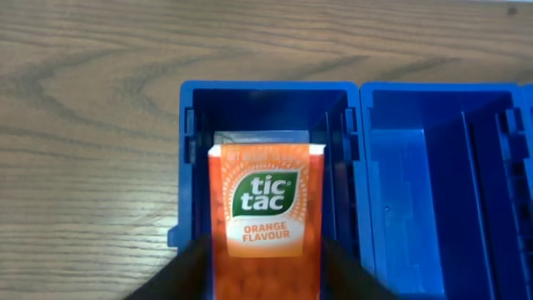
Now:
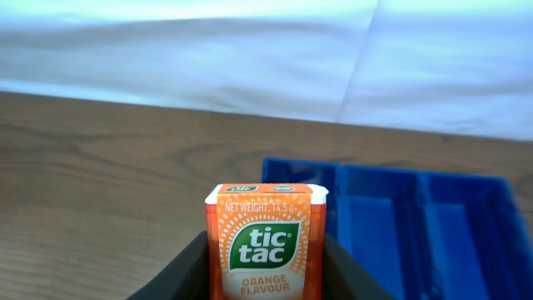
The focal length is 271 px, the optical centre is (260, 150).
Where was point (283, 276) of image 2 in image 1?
moved
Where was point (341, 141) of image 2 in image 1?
[338, 27]
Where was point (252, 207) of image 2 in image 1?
moved
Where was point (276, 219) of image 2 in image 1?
moved
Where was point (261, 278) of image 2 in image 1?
moved
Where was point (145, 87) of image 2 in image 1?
out of view
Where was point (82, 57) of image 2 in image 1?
out of view
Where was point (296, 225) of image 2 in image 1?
moved
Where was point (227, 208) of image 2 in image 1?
moved
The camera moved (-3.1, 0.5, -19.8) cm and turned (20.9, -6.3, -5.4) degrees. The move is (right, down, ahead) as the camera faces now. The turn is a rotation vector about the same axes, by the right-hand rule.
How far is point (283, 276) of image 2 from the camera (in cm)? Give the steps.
Match in image 1: it moved, so can't triangulate
Depth by eye ~ 8.3 cm
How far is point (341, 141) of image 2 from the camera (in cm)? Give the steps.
Match in image 1: (338, 27)
Lens distortion: small
With the camera's turn undone = (338, 27) rotated by (-20.9, 6.3, 5.4) degrees = (370, 140)
Shift in x = 370 - 341 = 29 px
Pixels from centre = 370 - 260 = 110 px
Depth = (focal length * move right - pixels from centre * move ahead) / shift = (271 * (-3.1) - 110 * (-19.8)) / 29 = (-840.1 - (-2178)) / 29 = 1337.9 / 29 = 46.1 cm
